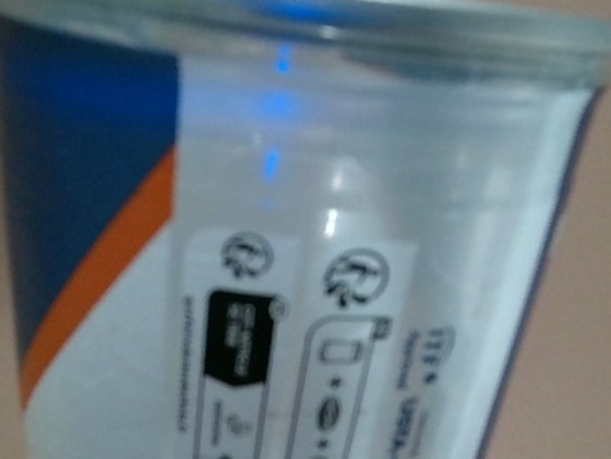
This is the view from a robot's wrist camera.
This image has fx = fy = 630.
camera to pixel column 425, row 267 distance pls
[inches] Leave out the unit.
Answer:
4.1
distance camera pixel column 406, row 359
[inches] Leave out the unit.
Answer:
4.0
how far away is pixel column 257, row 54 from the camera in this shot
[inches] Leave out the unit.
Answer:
3.4
